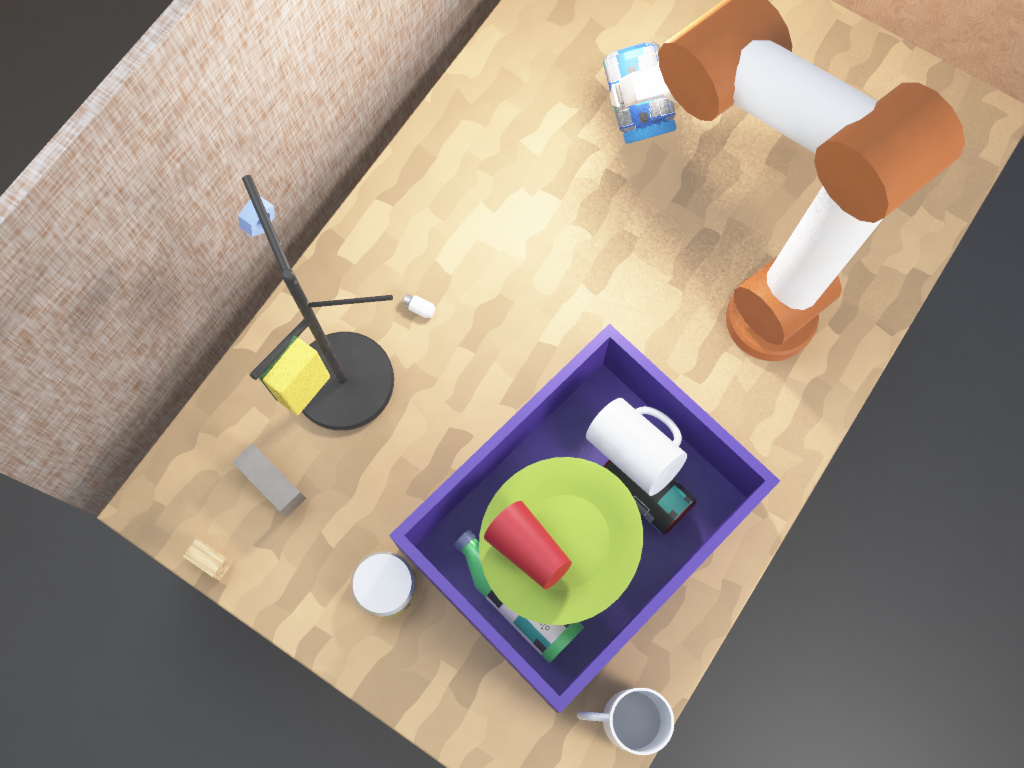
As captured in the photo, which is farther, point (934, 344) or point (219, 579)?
point (934, 344)

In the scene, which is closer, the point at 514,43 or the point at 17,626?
the point at 514,43

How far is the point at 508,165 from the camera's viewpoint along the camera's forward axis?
1.626m

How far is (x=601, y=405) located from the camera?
1.513 metres

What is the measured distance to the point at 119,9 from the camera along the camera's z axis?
242.8 centimetres

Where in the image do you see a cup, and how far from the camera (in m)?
[527,545], 1.325 m

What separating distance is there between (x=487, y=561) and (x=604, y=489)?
177 millimetres

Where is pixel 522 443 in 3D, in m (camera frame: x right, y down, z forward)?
(0.015, 0.083, 1.498)

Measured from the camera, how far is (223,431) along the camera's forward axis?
1.506 meters

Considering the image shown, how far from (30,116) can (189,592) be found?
1.117 meters

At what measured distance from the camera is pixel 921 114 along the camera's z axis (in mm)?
1031

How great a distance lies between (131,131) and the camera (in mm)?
1173

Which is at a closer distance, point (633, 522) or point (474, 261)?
point (633, 522)

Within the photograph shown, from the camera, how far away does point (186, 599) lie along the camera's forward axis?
6.720ft

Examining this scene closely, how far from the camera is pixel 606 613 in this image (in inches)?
56.31

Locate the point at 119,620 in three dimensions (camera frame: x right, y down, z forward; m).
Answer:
(-0.745, 0.449, 2.037)

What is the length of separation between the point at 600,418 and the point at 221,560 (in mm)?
532

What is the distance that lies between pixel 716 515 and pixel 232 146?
80.6 centimetres
